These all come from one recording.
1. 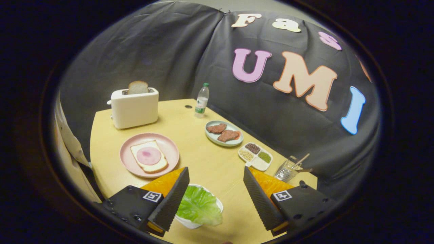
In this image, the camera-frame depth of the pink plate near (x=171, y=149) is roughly 367 mm.
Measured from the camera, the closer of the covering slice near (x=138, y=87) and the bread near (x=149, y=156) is the bread.
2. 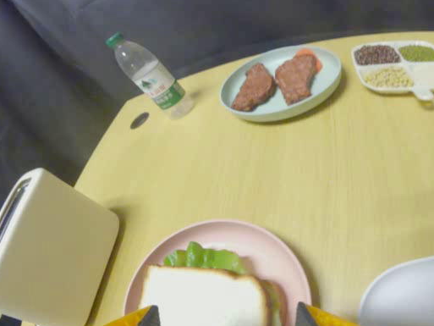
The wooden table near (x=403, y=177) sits 247 mm from the camera.
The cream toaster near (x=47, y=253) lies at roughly 286 mm from the camera.
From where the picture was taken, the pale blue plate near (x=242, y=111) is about 441 mm away.
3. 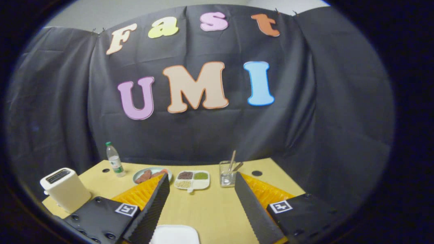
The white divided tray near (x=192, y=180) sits 555 mm from the camera.
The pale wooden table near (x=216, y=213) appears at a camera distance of 371 mm.
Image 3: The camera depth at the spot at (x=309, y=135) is 697 mm.
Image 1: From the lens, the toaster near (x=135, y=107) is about 352 mm away.
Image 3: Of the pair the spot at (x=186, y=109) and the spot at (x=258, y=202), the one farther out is the spot at (x=186, y=109).
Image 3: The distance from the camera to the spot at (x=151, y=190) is 92 mm.
